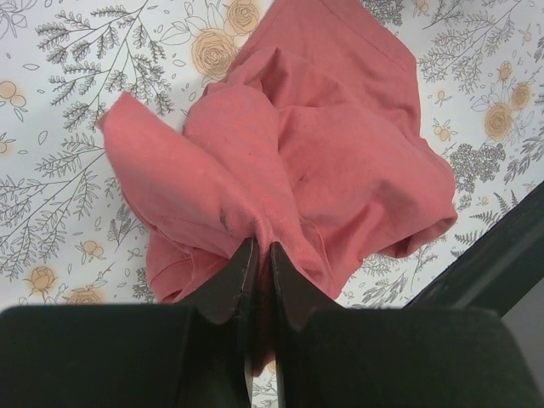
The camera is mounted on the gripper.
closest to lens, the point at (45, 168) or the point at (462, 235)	The point at (45, 168).
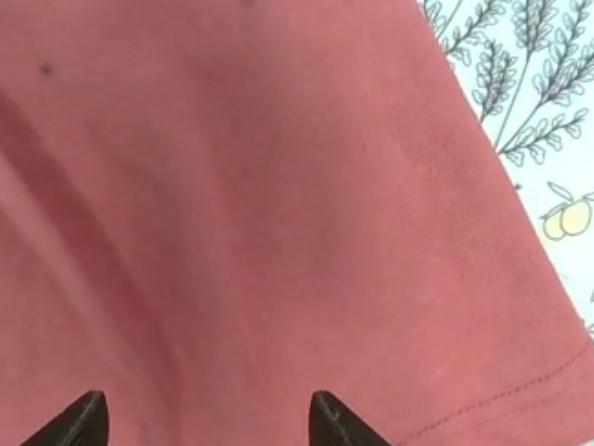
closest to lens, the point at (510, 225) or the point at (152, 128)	The point at (152, 128).
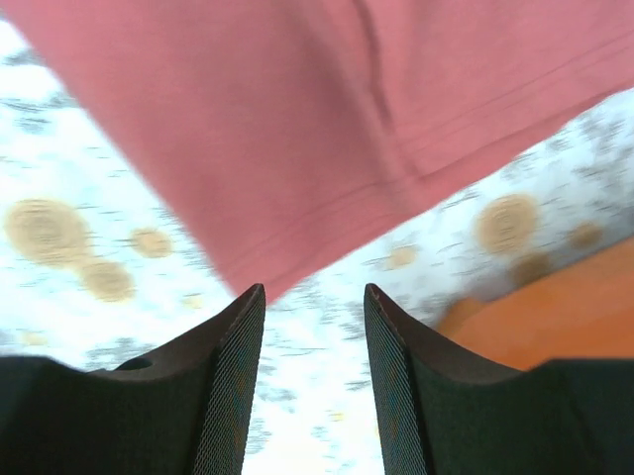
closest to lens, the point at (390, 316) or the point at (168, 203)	The point at (390, 316).
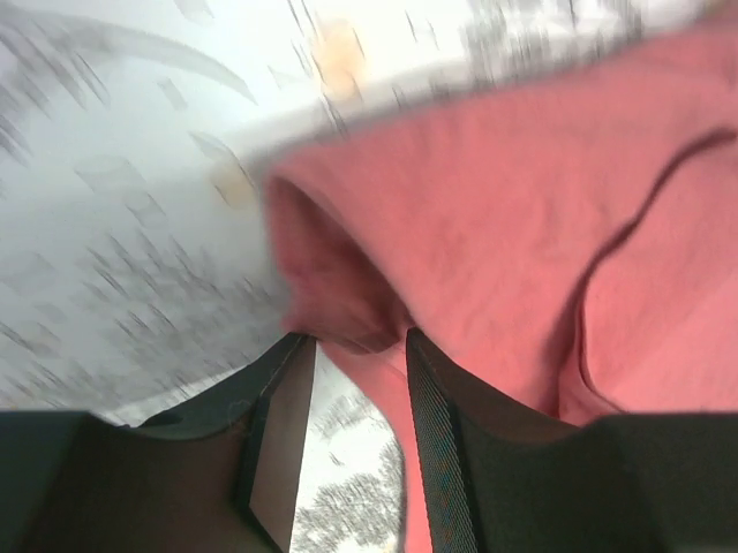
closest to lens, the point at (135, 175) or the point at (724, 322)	The point at (135, 175).
